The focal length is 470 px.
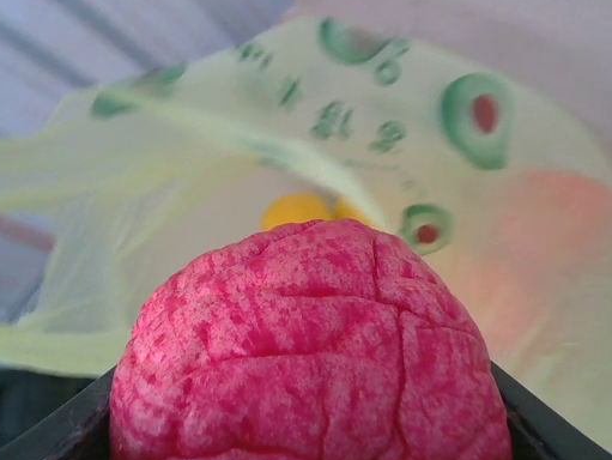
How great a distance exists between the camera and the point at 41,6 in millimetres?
517

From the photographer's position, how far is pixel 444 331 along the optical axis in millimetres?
76

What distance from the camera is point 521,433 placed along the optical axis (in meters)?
0.070

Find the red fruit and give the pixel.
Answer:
[307, 371]

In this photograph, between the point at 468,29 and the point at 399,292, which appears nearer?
the point at 399,292

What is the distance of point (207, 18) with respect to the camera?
629mm

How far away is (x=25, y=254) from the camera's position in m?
0.679

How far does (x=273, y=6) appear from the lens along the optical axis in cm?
67.3

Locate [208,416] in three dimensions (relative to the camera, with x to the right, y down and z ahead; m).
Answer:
(-0.013, 0.025, 0.064)

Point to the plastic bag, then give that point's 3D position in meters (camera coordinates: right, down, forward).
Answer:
[498,169], at (0.121, -0.038, 0.294)

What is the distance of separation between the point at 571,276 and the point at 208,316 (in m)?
0.281

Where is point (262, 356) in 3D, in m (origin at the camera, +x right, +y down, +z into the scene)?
(-0.006, 0.018, 0.068)

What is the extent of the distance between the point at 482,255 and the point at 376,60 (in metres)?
0.142

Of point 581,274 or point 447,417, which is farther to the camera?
point 581,274

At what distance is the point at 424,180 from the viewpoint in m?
0.294

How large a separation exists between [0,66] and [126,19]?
0.504ft

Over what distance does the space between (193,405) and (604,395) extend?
0.296 m

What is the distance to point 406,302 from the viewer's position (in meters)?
0.077

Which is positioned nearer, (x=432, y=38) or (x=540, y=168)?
(x=540, y=168)
